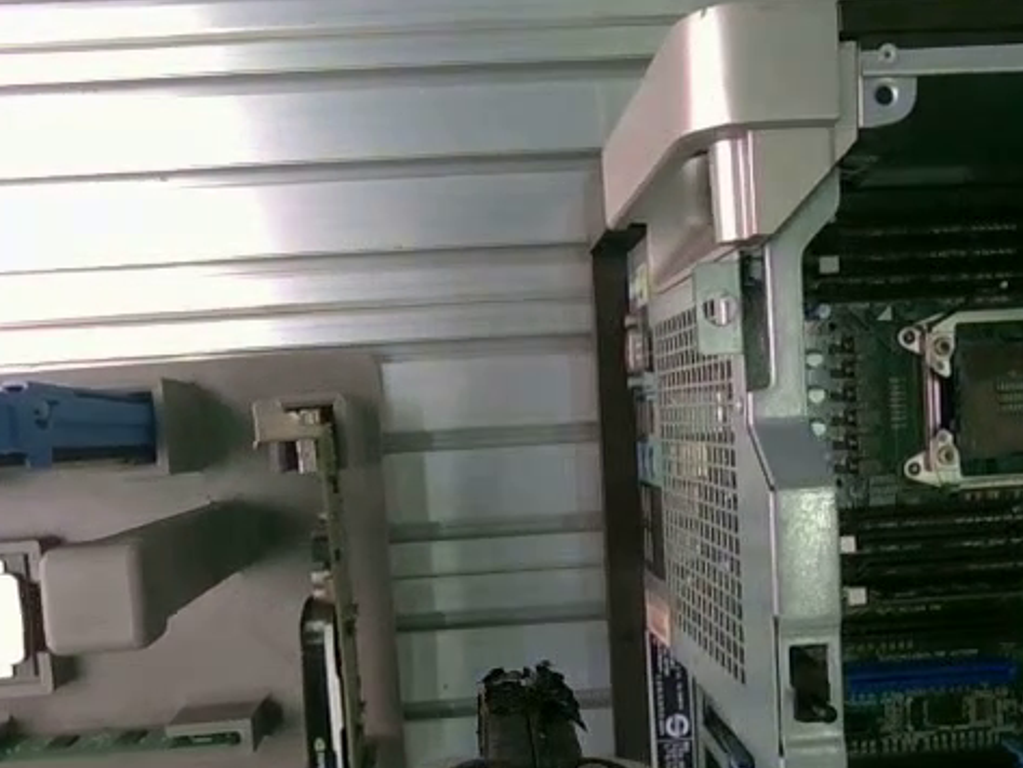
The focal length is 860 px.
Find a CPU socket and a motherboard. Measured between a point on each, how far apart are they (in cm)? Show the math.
CPU socket: pixel (1019, 396), depth ≈ 35.9 cm
Motherboard: pixel (995, 327), depth ≈ 35.8 cm
Offset in the image plane ≈ 3.1 cm
Depth offset = 35.9 - 35.8 = 0.1 cm
Distance = √(offset in the image plane² + depth offset²) = √(3.1² + 0.1²) = 3.1 cm
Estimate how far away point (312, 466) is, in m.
0.289
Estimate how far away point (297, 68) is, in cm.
36.6
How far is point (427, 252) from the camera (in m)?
0.370
